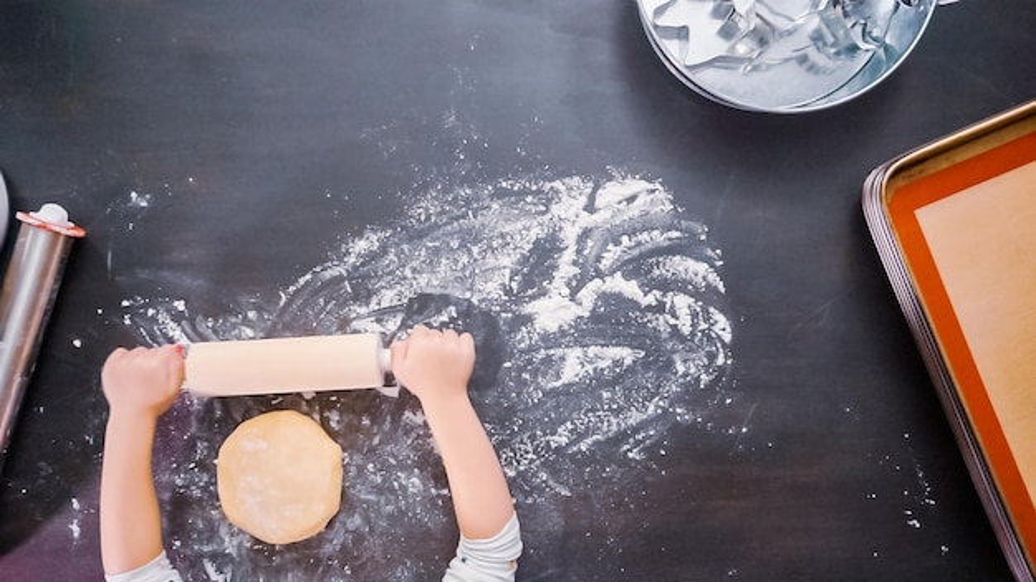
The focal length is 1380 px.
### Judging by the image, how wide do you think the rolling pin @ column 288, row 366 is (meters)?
around 0.046 m

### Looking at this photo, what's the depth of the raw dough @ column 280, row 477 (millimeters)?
around 1215 mm

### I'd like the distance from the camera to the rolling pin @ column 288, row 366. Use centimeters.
around 116.7 cm

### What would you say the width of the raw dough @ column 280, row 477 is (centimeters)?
around 11.2 cm

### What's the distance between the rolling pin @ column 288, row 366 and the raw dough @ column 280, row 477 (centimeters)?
around 11.2 cm

